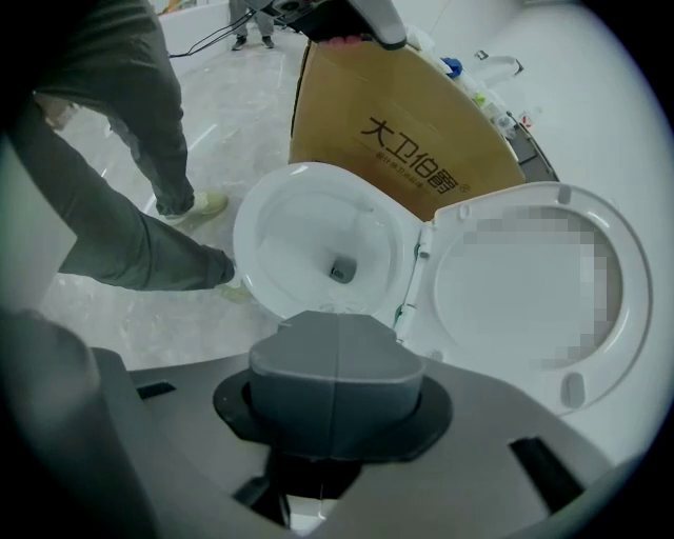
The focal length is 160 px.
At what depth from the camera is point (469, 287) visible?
22.4cm

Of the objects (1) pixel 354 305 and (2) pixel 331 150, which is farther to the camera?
(2) pixel 331 150

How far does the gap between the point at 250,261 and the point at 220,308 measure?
50.1 cm

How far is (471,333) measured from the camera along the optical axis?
0.608ft

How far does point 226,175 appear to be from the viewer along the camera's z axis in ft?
1.965

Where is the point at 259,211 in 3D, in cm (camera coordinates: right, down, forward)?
(-14.6, -10.7, 27.2)

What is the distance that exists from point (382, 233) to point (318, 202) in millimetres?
195

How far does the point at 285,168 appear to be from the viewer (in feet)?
0.969

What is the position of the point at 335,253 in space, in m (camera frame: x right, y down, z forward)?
(-0.006, -0.048, 0.517)

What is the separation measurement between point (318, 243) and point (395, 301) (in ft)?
0.902

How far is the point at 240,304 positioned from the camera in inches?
23.82

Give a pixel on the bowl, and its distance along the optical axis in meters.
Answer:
(306, 237), 0.444 meters

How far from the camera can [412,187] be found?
1.652 ft

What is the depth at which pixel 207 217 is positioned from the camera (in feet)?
1.854

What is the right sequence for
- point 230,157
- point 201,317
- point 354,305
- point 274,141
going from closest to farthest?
1. point 354,305
2. point 201,317
3. point 230,157
4. point 274,141

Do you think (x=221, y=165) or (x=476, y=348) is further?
(x=221, y=165)

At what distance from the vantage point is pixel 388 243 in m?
0.432

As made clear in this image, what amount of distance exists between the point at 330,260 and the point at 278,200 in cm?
26.7
